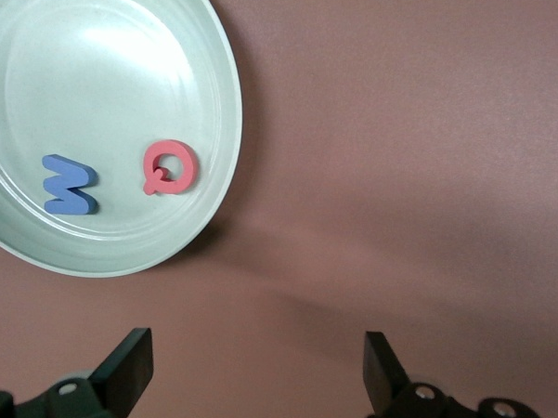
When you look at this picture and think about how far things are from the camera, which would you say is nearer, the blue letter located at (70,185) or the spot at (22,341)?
blue letter located at (70,185)

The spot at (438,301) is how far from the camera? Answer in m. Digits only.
0.238

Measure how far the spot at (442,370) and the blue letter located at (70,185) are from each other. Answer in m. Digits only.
0.281

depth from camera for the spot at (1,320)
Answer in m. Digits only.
0.274

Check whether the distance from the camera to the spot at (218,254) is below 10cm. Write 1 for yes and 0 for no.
0

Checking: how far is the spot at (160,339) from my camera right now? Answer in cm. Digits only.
26.5

